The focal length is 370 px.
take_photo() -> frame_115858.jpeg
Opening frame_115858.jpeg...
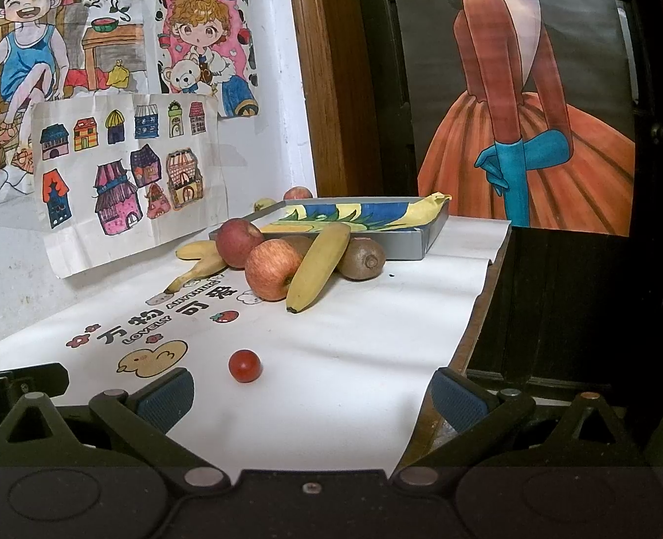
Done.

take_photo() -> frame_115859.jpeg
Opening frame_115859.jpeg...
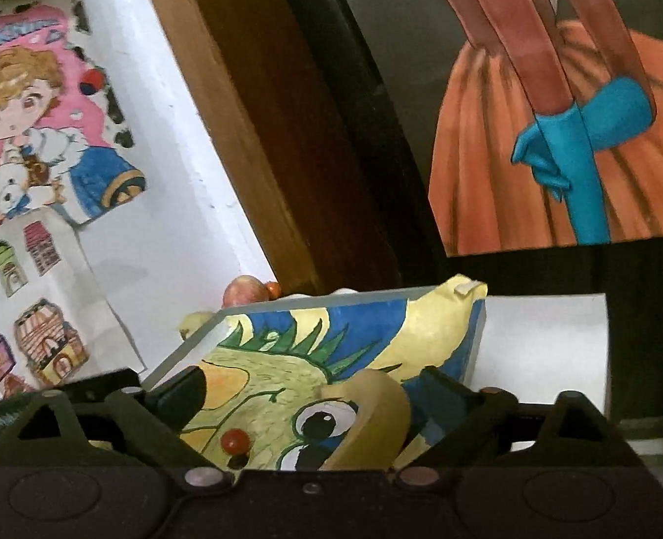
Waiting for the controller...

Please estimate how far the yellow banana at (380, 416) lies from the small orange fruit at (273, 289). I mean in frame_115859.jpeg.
Estimated: 14.3 inches.
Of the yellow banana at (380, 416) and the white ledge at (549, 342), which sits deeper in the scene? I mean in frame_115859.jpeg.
The farther one is the white ledge.
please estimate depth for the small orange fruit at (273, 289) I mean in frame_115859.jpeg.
I'd estimate 21.6 inches.
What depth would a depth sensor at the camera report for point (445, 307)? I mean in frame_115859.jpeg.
12.7 inches.
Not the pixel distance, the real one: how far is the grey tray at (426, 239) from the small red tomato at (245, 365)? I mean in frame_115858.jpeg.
It's about 11.6 inches.
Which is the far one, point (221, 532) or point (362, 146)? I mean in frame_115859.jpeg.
It's point (362, 146).
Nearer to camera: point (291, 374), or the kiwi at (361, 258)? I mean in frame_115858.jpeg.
It looks like point (291, 374) is nearer.
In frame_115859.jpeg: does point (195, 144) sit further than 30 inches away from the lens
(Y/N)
N
